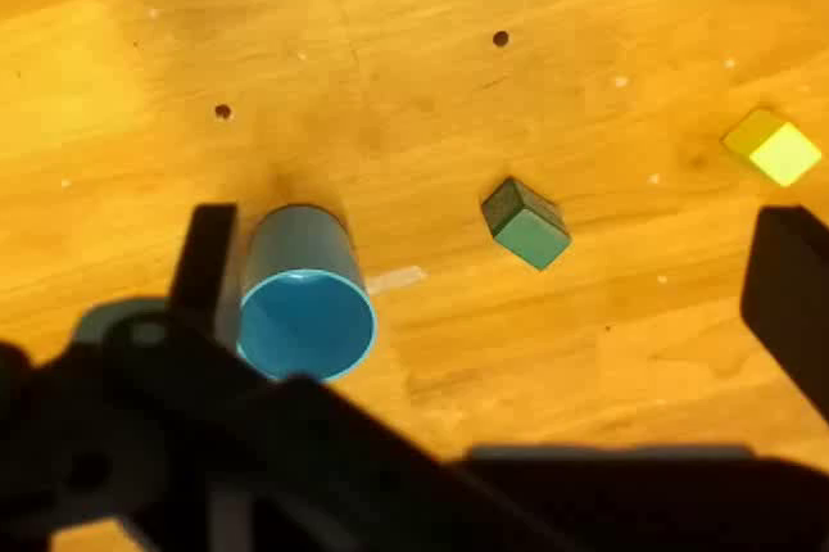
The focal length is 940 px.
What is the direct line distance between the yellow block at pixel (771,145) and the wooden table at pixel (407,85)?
21.0 cm
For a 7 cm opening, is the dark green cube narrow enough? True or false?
true
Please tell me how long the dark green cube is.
5.5 cm
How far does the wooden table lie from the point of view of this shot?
53.5 cm
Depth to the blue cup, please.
53.2 cm
